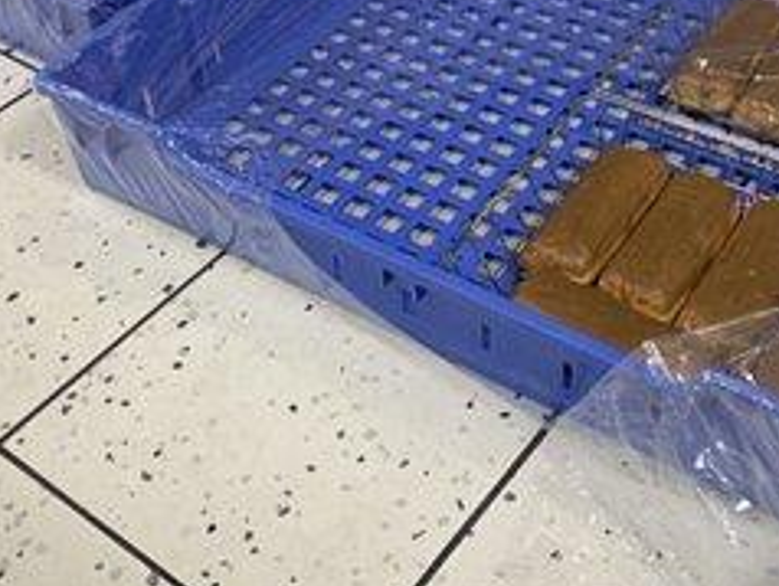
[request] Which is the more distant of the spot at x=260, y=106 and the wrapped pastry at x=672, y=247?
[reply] It's the spot at x=260, y=106.
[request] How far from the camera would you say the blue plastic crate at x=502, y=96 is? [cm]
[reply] 141.2 cm or so.
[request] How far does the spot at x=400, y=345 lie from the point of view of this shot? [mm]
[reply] Approximately 1256 mm.
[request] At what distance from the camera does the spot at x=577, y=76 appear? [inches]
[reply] Estimated at 56.3 in.
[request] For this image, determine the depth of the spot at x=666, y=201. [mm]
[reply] The depth is 1255 mm.
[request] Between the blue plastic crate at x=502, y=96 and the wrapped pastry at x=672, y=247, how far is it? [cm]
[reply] 24.2 cm
